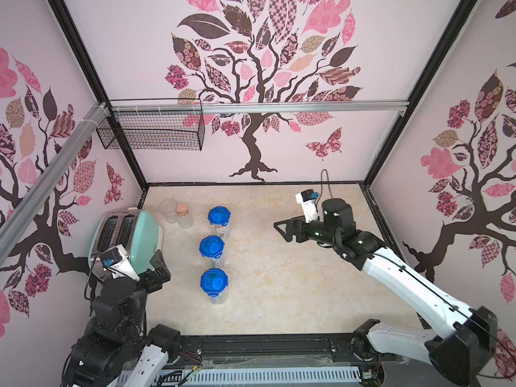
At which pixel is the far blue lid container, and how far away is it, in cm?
(220, 217), 92.7 cm
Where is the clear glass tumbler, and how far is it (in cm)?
(168, 207), 108.8 cm
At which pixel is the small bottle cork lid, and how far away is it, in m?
(182, 210), 0.993 m
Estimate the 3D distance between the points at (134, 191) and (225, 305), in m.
0.75
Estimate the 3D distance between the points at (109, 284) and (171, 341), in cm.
31.8
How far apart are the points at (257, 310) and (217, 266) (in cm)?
21.5
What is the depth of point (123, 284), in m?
0.44
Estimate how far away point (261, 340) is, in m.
0.79
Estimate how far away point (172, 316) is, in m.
0.83
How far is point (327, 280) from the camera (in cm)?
91.5
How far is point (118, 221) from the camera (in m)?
0.86
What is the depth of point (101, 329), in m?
0.44
